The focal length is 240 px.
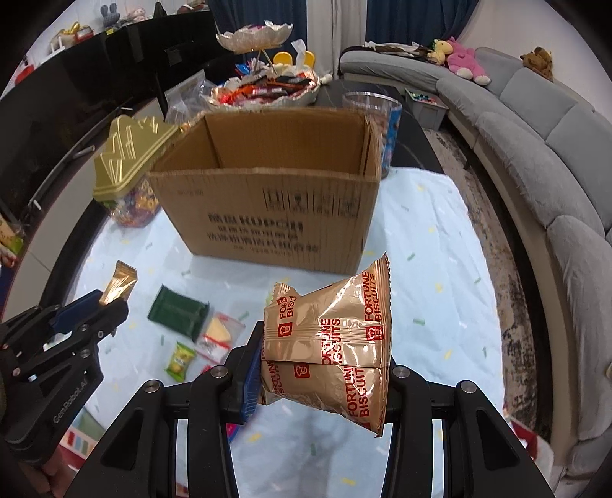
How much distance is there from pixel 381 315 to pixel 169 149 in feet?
0.922

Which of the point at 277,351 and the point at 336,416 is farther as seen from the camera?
the point at 336,416

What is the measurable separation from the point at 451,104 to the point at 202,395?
175.9 cm

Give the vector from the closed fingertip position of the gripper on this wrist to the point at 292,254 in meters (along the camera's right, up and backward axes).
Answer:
(-0.021, 0.047, -0.139)

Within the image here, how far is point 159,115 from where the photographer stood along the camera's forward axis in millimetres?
1189

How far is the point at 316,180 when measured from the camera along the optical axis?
0.565 feet

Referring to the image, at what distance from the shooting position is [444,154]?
1150mm

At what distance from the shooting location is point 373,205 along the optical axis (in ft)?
0.615

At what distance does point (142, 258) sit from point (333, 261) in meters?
0.310

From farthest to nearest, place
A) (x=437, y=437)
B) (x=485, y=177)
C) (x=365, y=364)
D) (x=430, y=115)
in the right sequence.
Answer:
1. (x=430, y=115)
2. (x=485, y=177)
3. (x=437, y=437)
4. (x=365, y=364)

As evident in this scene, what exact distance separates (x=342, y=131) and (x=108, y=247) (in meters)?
0.463

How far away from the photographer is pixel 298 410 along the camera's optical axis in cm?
21.2

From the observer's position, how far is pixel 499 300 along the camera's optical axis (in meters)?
0.666

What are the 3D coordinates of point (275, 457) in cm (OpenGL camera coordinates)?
(-3.5, -20.1, -18.2)

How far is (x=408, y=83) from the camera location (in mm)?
1269

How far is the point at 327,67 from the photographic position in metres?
1.776

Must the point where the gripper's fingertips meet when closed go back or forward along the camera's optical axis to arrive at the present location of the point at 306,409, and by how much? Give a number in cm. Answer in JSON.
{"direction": "forward", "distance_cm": 8.3}

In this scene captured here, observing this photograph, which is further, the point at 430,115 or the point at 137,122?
the point at 430,115

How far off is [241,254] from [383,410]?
25.9 cm

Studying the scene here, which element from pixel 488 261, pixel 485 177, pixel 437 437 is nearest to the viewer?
pixel 437 437

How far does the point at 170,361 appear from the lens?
0.737 feet

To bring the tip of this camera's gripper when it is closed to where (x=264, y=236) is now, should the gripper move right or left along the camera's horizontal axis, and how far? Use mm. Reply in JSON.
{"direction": "left", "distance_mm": 49}

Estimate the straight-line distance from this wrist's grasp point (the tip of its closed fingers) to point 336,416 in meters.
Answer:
0.147

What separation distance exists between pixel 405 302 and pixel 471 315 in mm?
99

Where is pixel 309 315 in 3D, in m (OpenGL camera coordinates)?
(0.000, -0.019, -0.086)

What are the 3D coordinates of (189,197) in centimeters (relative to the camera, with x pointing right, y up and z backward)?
(-12.0, 6.6, -20.8)

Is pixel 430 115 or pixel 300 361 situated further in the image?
pixel 430 115
